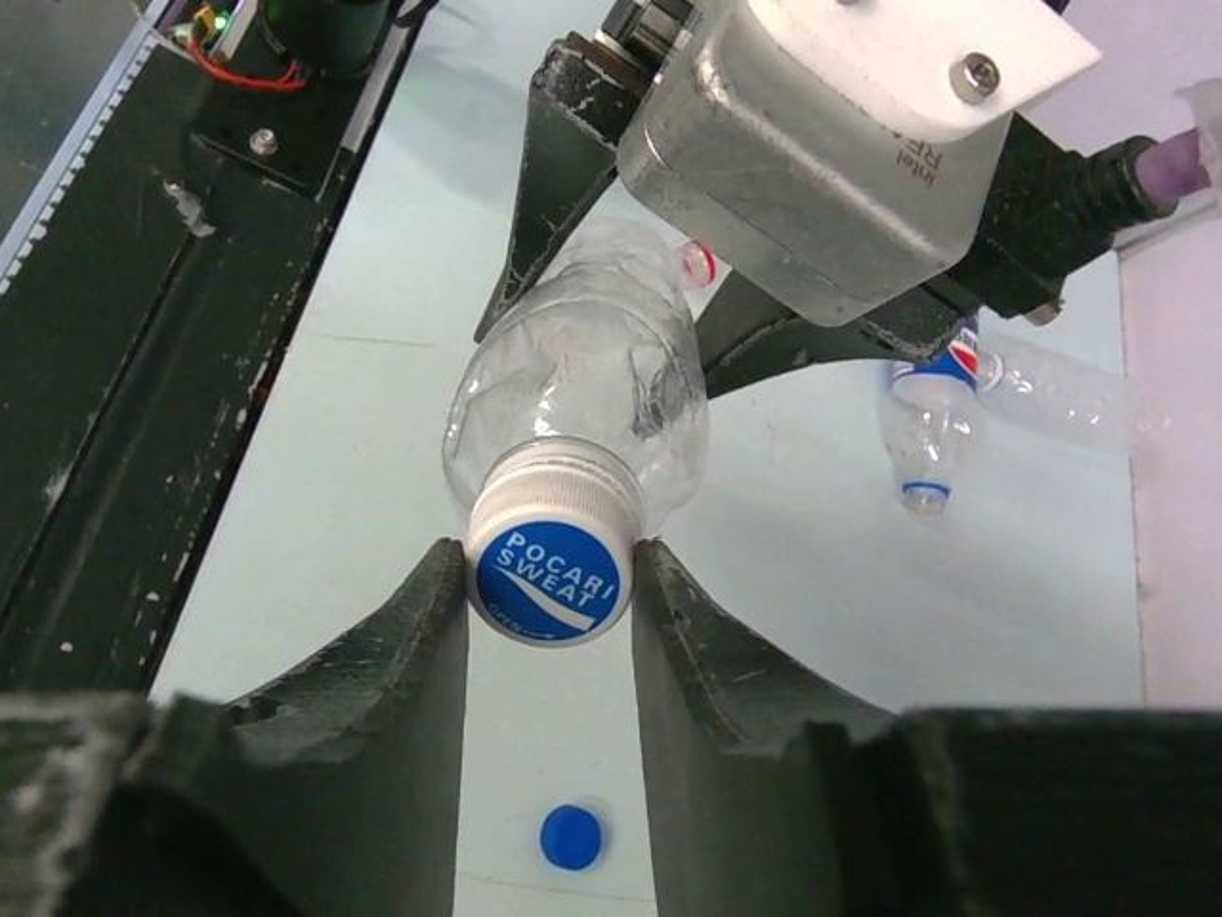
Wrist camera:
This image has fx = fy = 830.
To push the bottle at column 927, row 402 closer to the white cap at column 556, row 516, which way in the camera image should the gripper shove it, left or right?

left

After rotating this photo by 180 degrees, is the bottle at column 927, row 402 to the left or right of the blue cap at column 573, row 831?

left

